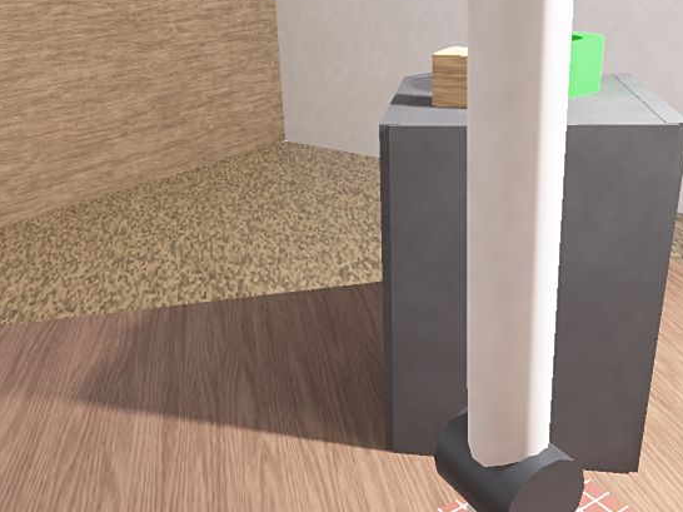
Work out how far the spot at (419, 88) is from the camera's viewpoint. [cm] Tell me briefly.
The range from the camera to the spot at (419, 88) is 73.2 centimeters.
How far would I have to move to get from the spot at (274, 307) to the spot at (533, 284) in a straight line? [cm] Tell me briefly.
The straight-line distance between the spot at (274, 307) and the spot at (533, 284) is 64.5 centimeters.
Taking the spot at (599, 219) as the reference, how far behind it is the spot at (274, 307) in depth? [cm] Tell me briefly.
In this image, the spot at (274, 307) is behind the spot at (599, 219) by roughly 43.5 centimeters.
